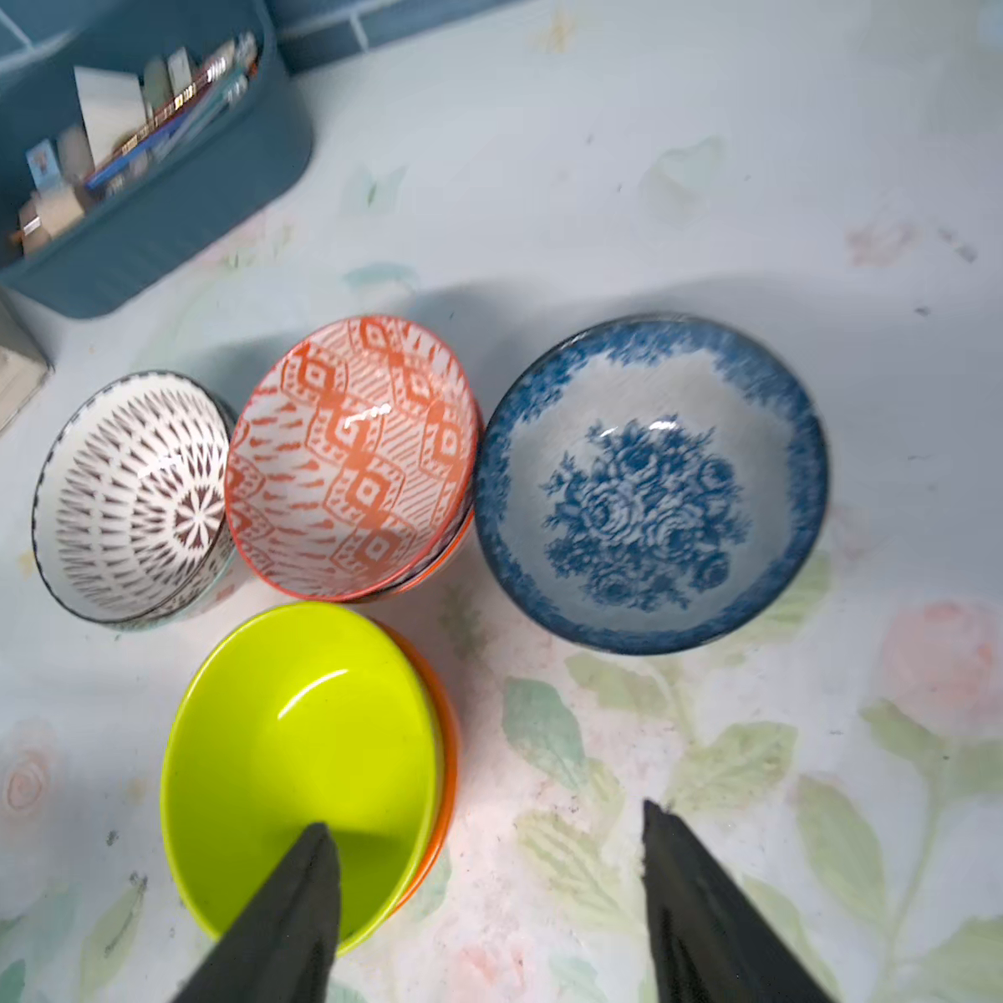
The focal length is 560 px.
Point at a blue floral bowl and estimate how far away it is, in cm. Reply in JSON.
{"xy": [650, 471], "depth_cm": 24.6}
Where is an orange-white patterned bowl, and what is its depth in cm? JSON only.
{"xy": [355, 440], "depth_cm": 28.8}
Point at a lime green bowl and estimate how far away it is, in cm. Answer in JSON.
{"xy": [305, 736], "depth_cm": 25.6}
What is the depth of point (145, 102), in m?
0.42
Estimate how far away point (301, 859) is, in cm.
8.1
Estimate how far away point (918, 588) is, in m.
0.23
